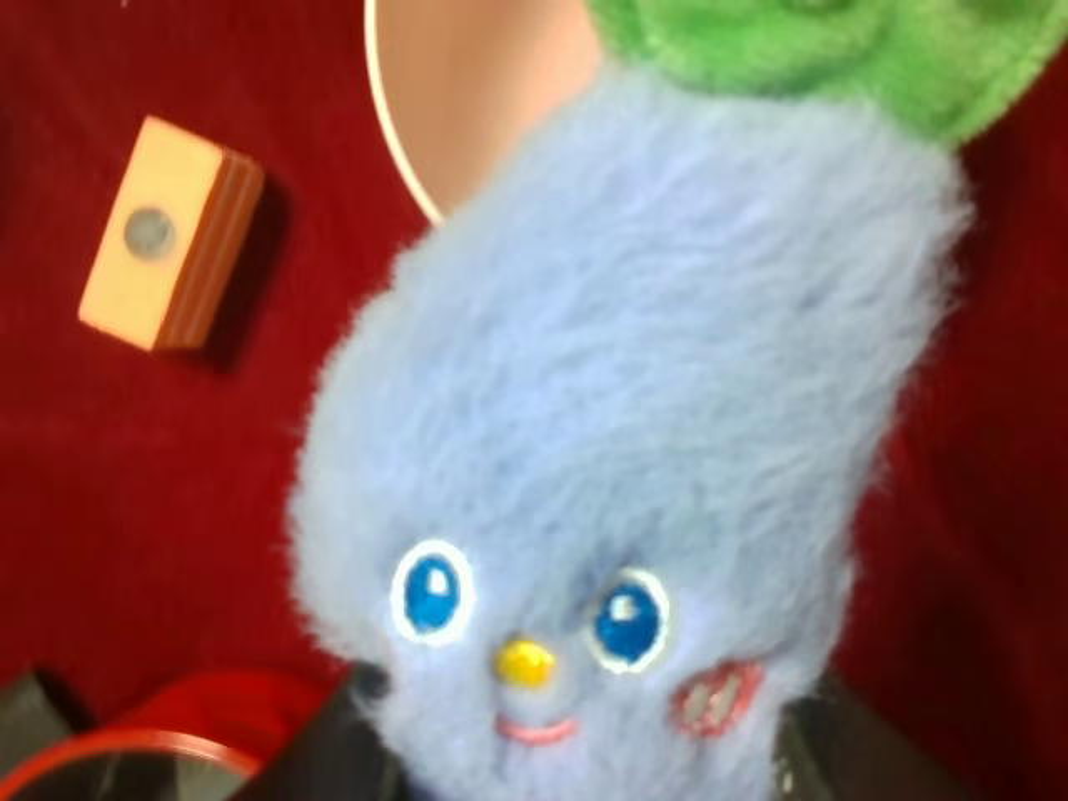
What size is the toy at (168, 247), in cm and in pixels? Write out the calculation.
Physical size ≈ 5.8 cm
Edge pixels: (133, 343), (207, 142)
Apparent size = √((207 - 133)² + (343 - 142)²) = 214 px
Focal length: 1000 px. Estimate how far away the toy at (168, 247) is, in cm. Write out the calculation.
Distance = focal length × physical size / apparent size = 1000 × 5.8 / 214 = 27.1 cm
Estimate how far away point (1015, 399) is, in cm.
25.7
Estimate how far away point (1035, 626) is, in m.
0.261
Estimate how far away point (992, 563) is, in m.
0.261
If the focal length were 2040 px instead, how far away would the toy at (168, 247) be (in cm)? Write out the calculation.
Distance = focal length × physical size / apparent size = 2040 × 5.8 / 214 = 55.3 cm
